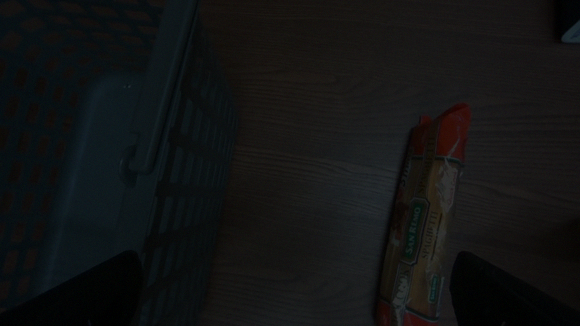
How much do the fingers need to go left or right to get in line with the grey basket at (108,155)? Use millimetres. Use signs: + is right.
-274
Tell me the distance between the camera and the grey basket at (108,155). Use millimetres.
436
